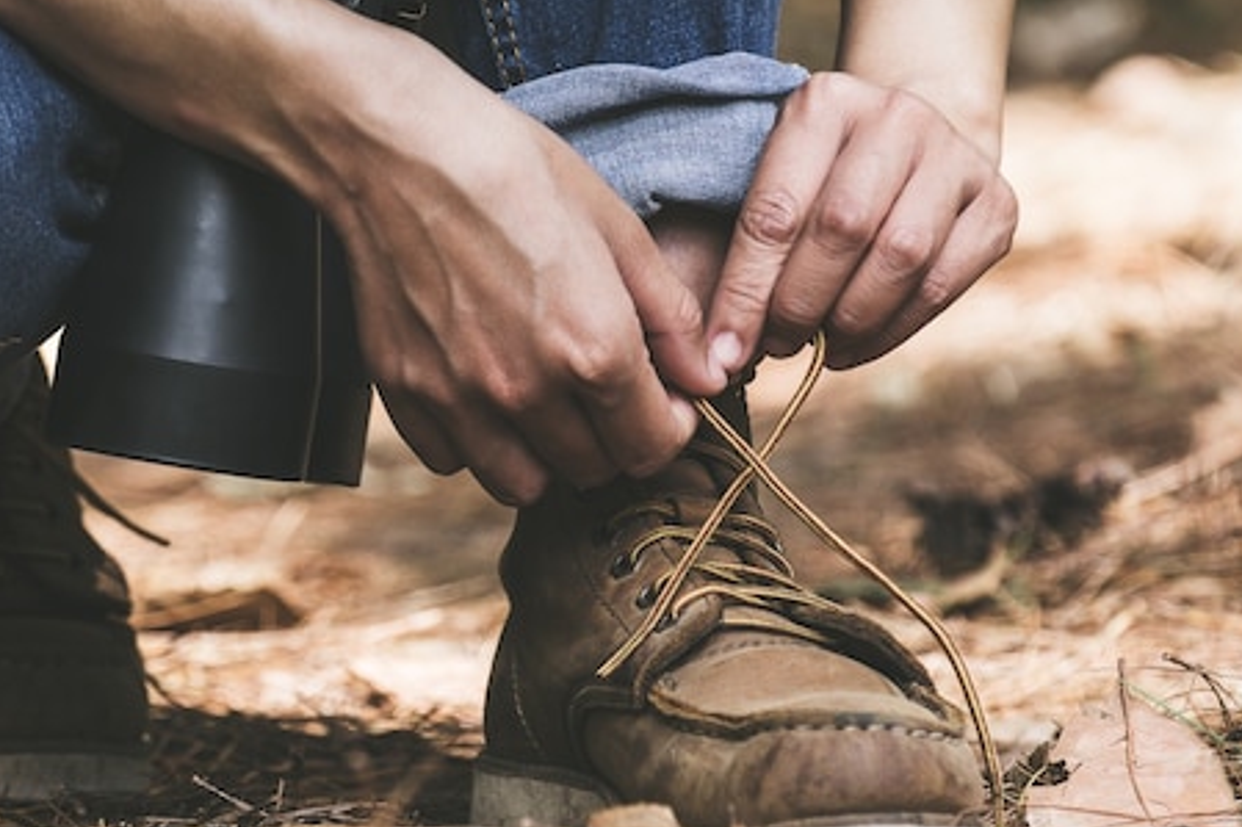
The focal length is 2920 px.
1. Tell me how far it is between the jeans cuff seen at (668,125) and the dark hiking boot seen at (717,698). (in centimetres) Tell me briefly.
Roughly 23.4 cm.
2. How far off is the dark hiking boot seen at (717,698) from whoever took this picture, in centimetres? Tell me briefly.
Approximately 111.6 cm.
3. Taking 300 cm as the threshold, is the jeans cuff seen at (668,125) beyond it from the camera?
no
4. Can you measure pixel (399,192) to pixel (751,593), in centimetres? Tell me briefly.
approx 21.4 cm
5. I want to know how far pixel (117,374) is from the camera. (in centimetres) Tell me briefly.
It's about 119.8 cm away.
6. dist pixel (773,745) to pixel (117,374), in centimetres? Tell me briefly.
It comes to 32.2 cm.
